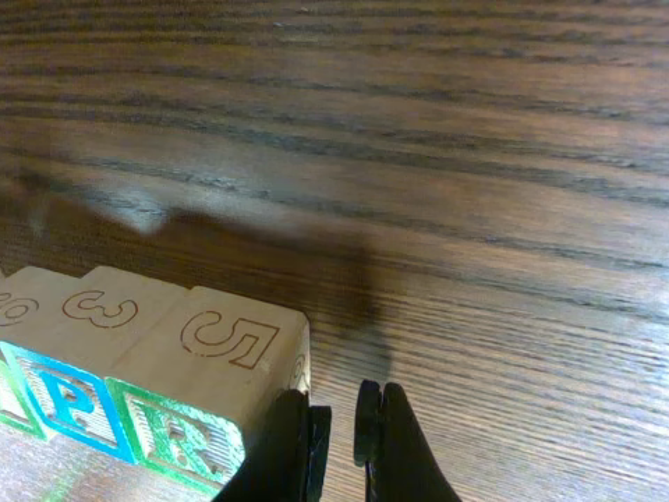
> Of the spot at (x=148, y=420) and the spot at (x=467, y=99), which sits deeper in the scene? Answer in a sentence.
The spot at (x=148, y=420) is farther.
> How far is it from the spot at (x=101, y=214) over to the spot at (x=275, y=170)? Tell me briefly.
Straight line: 5.2 cm.
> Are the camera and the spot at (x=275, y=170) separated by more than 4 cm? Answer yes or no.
Yes.
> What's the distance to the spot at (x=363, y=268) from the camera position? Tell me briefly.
Somewhere near 8.8 cm.
